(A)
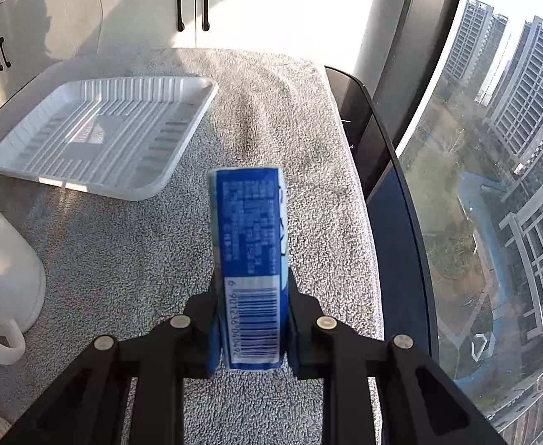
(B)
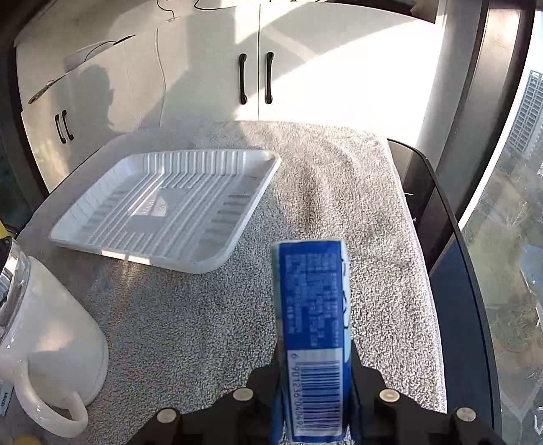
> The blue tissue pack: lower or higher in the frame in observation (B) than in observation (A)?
lower
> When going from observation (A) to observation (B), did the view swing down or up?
up
